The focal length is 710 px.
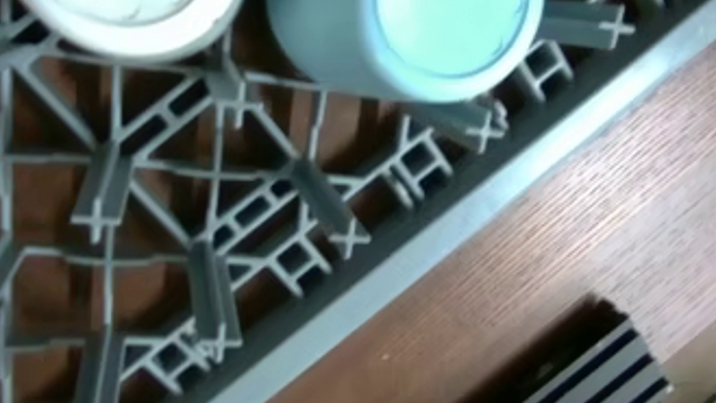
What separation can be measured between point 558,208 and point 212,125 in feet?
0.569

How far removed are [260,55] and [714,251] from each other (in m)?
0.272

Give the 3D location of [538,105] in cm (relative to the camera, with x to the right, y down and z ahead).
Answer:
(7.9, -4.1, 30.6)

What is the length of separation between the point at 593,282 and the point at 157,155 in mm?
228

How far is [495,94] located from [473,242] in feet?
0.247

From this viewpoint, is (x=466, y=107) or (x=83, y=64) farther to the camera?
(x=83, y=64)

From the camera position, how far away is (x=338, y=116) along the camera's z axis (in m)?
0.301

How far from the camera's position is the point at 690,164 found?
1.183 feet

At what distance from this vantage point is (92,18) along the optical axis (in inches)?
6.81

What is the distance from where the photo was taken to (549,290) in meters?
0.362

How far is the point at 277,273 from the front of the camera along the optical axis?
0.975ft

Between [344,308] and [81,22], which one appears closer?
[81,22]

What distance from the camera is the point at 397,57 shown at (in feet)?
0.630

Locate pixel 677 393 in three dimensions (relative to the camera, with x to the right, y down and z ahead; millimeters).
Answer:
(724, 433, 1549)

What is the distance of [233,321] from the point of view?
0.759ft

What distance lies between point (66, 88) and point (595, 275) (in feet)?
0.873

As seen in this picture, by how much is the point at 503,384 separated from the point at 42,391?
0.225 m

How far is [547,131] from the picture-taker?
0.298 meters

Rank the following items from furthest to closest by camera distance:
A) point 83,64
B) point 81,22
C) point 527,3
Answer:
point 83,64 > point 527,3 > point 81,22

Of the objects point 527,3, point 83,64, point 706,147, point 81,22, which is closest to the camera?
point 81,22

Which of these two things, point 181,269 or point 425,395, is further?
point 425,395

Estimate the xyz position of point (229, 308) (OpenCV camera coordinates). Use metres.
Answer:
(-0.043, 0.036, 0.239)

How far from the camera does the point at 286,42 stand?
0.245 meters
